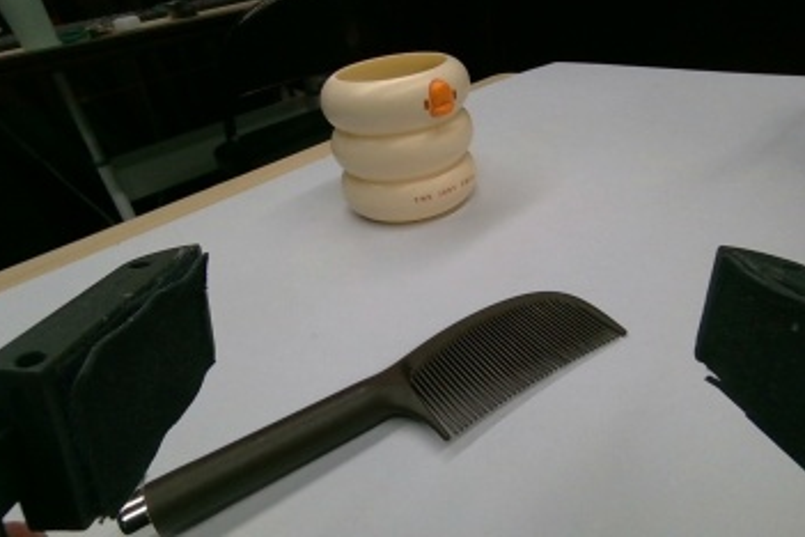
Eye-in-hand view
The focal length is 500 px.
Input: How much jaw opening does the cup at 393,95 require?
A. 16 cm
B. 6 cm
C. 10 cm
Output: C
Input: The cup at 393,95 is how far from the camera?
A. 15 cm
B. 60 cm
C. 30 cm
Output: C
